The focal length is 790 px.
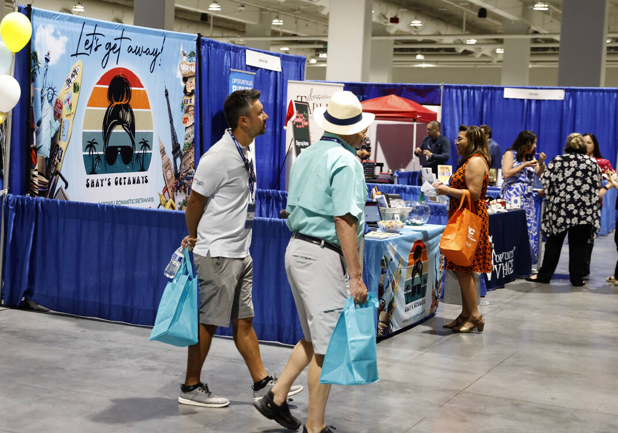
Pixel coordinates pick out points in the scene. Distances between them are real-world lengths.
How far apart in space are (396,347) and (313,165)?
2283 millimetres

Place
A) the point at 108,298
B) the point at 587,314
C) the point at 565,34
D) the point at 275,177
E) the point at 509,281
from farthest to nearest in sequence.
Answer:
the point at 565,34 → the point at 275,177 → the point at 509,281 → the point at 587,314 → the point at 108,298

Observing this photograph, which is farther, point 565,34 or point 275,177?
point 565,34

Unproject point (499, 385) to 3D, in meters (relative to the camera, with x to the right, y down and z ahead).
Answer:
(1.04, 0.92, 4.31)

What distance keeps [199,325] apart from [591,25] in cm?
1185

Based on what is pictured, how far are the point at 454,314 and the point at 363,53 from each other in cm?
783

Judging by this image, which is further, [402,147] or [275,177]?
[402,147]

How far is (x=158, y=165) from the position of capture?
21.7 feet

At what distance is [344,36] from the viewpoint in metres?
13.2

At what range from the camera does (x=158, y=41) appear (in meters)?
6.62

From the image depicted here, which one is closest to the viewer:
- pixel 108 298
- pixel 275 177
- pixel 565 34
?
pixel 108 298

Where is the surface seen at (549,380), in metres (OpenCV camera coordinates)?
(1.36, 0.93, 4.46)

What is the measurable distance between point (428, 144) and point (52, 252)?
282 inches

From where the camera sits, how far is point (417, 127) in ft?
52.3

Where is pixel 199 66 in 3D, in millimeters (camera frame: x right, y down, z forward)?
(-991, -1356, 7112)

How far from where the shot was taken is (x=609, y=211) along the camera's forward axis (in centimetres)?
1365

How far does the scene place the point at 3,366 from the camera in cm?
413

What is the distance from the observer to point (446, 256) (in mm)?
5466

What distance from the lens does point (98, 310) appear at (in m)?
5.35

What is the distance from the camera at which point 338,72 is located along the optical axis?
13337 mm

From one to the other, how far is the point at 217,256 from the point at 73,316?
2327mm

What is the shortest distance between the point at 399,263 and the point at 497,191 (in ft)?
12.2

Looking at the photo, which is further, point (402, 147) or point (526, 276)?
point (402, 147)
